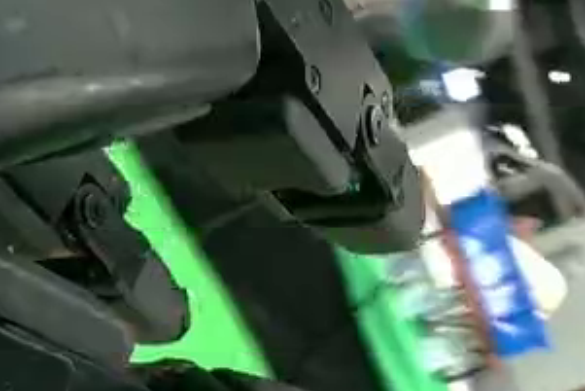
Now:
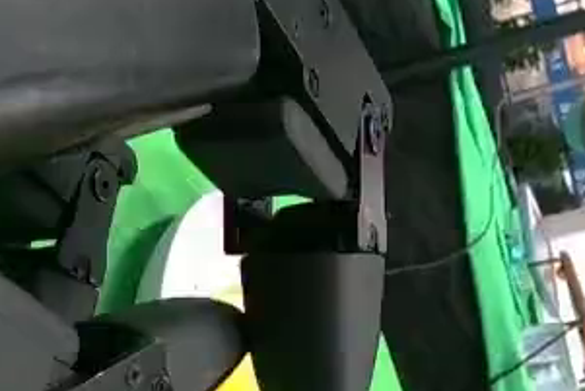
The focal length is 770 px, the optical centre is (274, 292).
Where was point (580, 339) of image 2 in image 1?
[443, 249]
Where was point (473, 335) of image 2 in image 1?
[330, 265]
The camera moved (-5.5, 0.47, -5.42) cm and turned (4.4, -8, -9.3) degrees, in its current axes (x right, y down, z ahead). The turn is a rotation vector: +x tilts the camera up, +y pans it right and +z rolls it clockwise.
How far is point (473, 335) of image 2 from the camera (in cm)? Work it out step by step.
In image 1: (330, 265)
Lens distortion: small
Corrected for the turn = (330, 265) rotated by (-4.4, 8, 9.3) degrees = (438, 343)
Parallax in x = 438 − 473 = -35 px
Pixels from centre = 438 − 274 = 164 px
Depth = (focal length × move right − pixels from centre × move ahead) ÷ parallax = (770 × (-5.5) − 164 × (-5.42)) ÷ (-35) = (-4235 − (-888.88)) ÷ (-35) = -3346.12 ÷ (-35) = 95.6 cm
